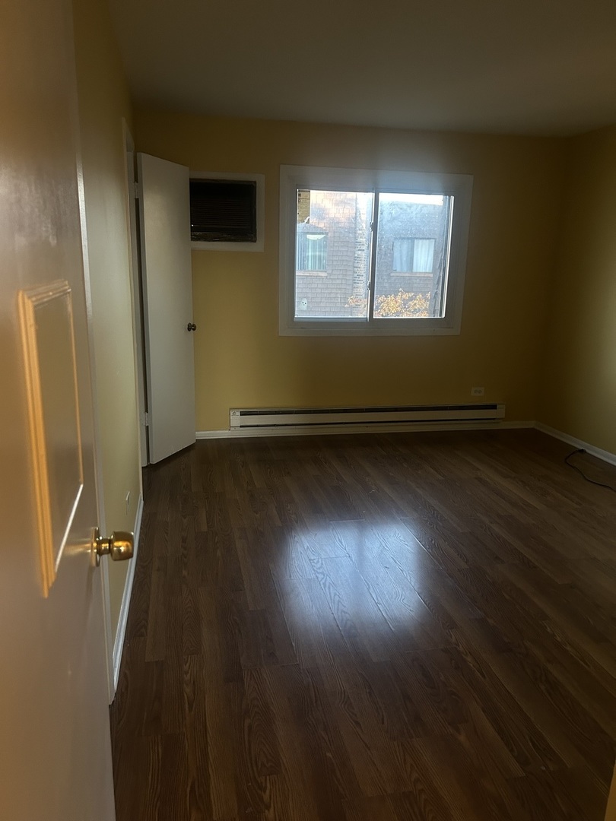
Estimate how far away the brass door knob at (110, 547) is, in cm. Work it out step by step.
Edge pixels: (92, 547), (134, 547)
True size ~ 7.3 cm
Apparent size = 134 - 92 = 42 px
Focal length ~ 620 px
Distance from the camera = focal length * true size / apparent size = 620 * 7.3 / 42 = 107.8 cm
